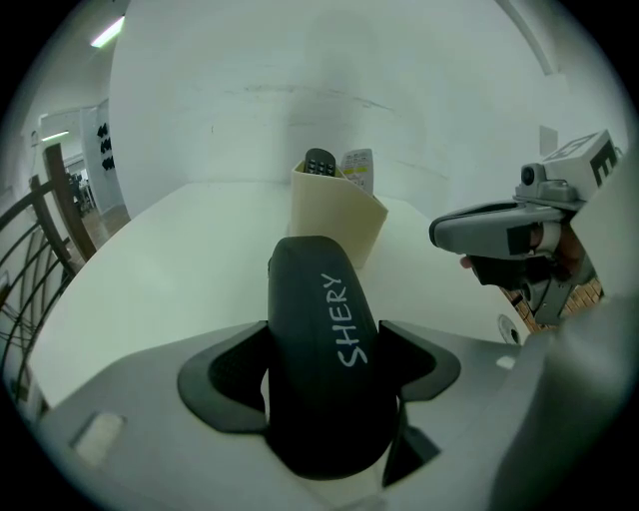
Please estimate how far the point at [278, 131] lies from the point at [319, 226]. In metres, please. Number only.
0.392
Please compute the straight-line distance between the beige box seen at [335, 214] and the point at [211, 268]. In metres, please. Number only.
0.166
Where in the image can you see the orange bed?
can't see any orange bed
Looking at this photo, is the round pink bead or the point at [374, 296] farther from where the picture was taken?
no round pink bead in view
